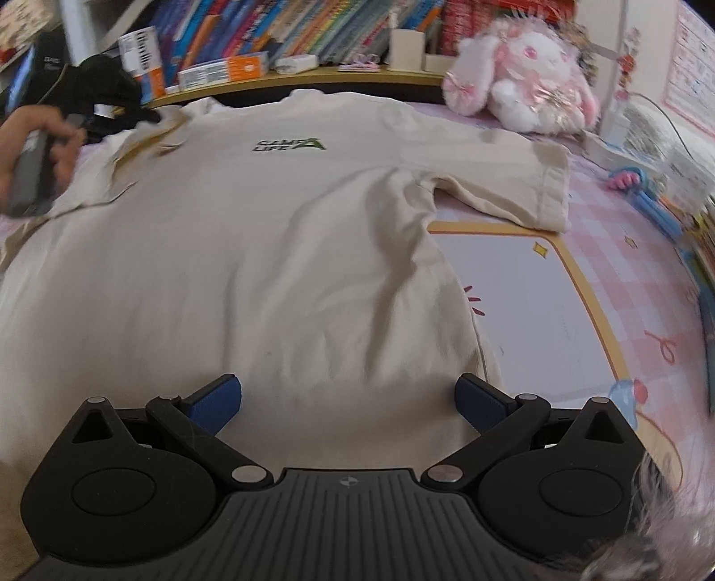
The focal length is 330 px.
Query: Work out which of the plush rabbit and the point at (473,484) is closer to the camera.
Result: The point at (473,484)
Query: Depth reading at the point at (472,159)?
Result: Approximately 30.5 centimetres
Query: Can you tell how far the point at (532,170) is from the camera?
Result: Approximately 29.4 centimetres
